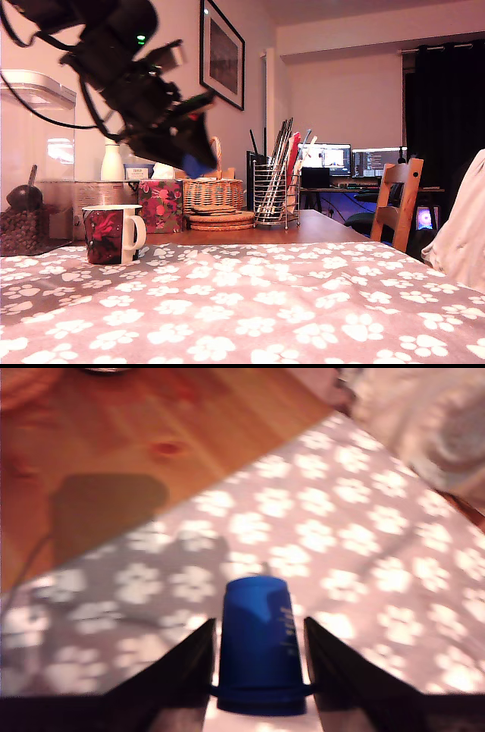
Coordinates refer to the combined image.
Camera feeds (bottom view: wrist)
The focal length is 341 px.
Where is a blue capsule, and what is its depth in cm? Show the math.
Location: (258, 655)
Opposite edges: (258, 716), (277, 578)
Apparent size = sqrt((277 - 258)^2 + (716 - 578)^2) = 139 px
Real size: about 4.3 cm
Depth = focal length * real size / apparent size = 341 * 4.3 / 139 = 10.5 cm
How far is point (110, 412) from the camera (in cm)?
36.1
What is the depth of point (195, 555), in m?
0.288
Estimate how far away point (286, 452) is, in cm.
36.1
